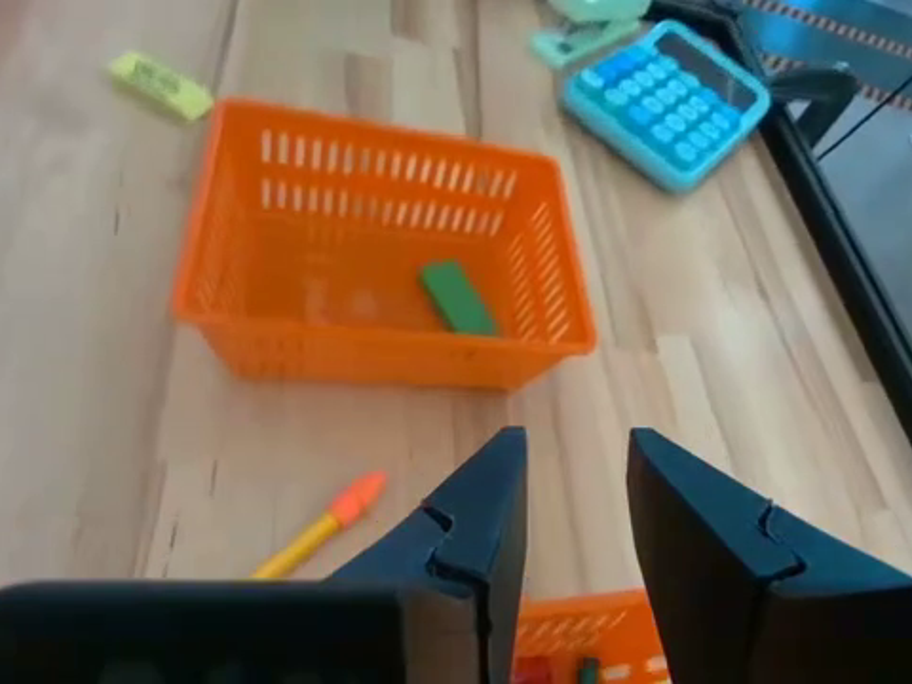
Cropping in from just one edge, from which edge, bottom or top, would the yellow eraser block at pixel <135, 69> survive longer than the yellow pencil at pixel <350, 504>?
Answer: bottom
Taking rightward in the camera view as positive, is the sideways position of the yellow pencil at pixel <350, 504> minus that of the gripper positive or negative?
Answer: negative
Is the green eraser block at pixel <456, 297> the wrong answer to 'which is more to the right in this image, the green eraser block at pixel <456, 297> or the yellow eraser block at pixel <135, 69>?'
Answer: no
Would pushing the yellow eraser block at pixel <135, 69> to the right, as seen from the camera, move it toward the yellow pencil at pixel <350, 504>?
Answer: yes
